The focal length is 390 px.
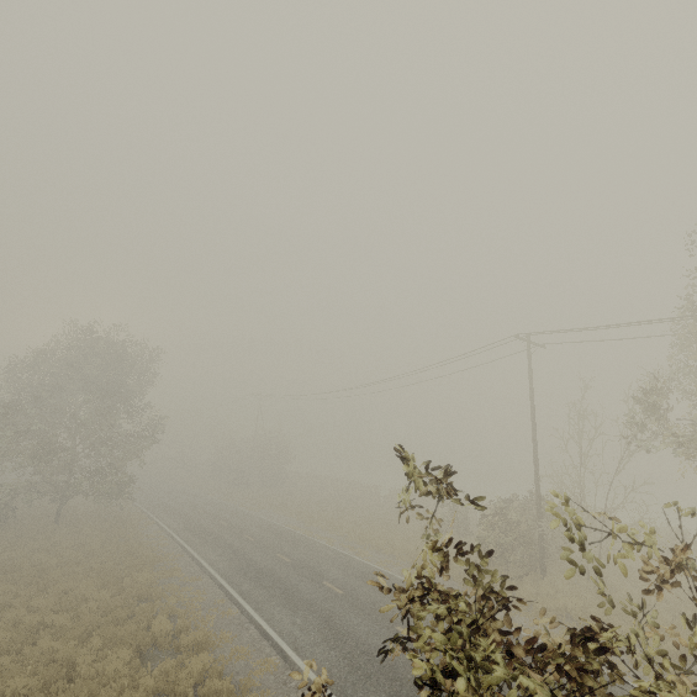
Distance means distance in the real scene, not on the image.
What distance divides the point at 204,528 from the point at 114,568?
816 centimetres

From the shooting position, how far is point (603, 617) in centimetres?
1464

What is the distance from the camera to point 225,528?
27.7 metres

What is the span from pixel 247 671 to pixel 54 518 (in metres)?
24.0

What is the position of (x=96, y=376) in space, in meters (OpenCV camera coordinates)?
(-17.72, 2.02, 28.13)

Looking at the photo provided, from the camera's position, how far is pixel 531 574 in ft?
60.6

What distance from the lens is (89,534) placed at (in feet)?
85.3

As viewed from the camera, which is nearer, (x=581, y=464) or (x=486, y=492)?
(x=581, y=464)

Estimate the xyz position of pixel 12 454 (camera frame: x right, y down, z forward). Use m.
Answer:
(-19.81, 6.28, 23.82)

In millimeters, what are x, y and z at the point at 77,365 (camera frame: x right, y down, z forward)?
(-19208, 1246, 28261)

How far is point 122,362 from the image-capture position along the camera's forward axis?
30042mm

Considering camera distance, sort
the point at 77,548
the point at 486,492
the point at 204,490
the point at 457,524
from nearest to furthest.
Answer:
the point at 77,548 < the point at 457,524 < the point at 204,490 < the point at 486,492

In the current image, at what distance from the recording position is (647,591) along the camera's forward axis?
4.43 m

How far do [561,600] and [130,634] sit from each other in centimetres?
1553

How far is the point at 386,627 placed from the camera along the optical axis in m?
13.7

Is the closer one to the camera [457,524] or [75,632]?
[75,632]

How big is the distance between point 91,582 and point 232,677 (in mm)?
9234

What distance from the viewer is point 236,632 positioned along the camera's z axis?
1380cm

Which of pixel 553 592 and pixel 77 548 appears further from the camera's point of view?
pixel 77 548

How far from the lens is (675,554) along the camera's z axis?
419cm

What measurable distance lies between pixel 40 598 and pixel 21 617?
840 millimetres

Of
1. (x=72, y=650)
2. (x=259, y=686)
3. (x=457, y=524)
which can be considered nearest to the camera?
(x=259, y=686)
